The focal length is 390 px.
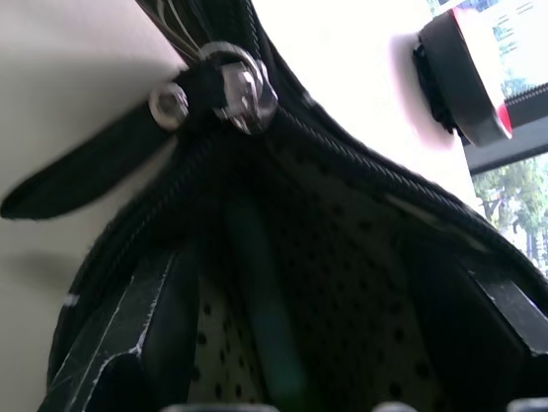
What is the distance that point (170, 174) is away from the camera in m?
0.081

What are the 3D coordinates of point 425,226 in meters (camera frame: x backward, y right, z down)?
(-0.081, 0.031, 0.004)

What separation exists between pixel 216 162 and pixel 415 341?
2.46 inches

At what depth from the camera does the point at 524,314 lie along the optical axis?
6.1 centimetres

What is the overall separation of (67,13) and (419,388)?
17.2cm

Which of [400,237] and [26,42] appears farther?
[26,42]

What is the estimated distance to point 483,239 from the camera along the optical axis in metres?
0.075

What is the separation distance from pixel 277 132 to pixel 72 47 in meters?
0.105

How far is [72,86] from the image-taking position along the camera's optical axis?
0.461 feet

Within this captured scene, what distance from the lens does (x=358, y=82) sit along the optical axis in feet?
1.190

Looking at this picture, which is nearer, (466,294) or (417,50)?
(466,294)

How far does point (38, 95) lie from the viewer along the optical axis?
0.130 meters

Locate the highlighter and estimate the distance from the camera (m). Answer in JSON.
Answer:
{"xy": [267, 330], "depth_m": 0.137}

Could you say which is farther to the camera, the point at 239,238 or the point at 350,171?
the point at 239,238

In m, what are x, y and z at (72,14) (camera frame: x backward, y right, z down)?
(-0.149, -0.078, -0.075)

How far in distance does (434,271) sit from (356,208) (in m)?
0.022

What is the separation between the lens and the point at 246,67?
0.265 feet

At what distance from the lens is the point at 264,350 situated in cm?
13.6
